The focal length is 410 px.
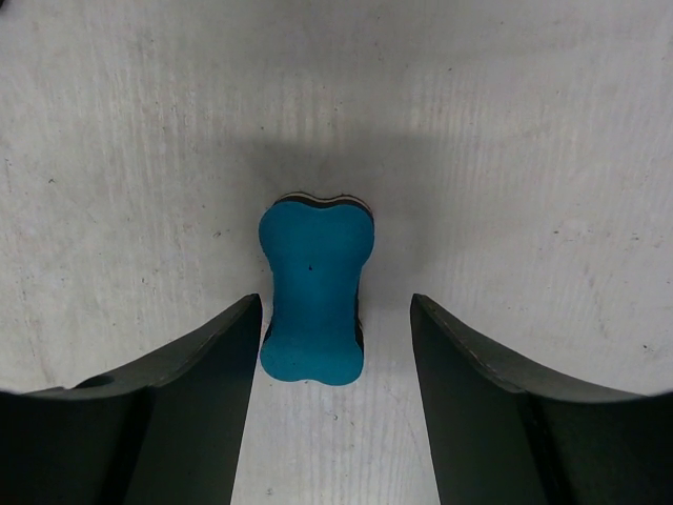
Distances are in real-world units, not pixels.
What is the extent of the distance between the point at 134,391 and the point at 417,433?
0.512ft

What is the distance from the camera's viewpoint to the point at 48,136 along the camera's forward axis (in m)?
0.15

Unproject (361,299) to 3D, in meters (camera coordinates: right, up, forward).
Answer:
(0.009, -0.017, 0.166)

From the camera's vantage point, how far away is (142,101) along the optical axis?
0.468ft

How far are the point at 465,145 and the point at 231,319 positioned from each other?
0.10 metres

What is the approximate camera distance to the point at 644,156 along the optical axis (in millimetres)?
141

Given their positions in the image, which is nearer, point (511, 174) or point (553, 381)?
point (553, 381)

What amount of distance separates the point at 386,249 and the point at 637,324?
0.11 m

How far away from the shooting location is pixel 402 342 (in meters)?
0.17

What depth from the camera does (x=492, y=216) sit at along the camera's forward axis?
5.95 inches

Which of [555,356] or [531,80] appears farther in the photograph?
[555,356]

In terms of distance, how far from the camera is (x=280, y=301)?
14.6cm

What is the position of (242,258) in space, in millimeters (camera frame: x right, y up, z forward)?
(-38, 0, 162)

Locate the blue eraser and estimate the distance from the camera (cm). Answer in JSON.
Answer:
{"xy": [313, 294], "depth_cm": 14.4}

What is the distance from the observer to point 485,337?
103mm

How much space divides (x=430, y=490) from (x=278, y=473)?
76mm

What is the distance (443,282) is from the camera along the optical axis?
0.16 m

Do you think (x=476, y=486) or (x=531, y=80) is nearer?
(x=476, y=486)
